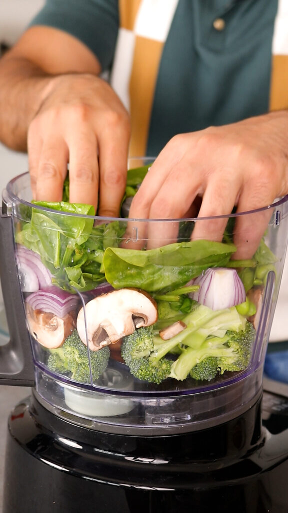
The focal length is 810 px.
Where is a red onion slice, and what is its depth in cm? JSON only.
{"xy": [54, 301], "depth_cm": 56.0}
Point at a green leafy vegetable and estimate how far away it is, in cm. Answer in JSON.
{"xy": [163, 264], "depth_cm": 53.1}
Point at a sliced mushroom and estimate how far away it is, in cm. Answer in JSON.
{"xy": [115, 317], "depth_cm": 53.5}
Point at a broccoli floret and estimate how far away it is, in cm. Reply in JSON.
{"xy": [191, 347], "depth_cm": 54.4}
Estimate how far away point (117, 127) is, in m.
0.663
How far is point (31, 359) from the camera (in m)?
0.614
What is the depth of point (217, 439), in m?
0.573
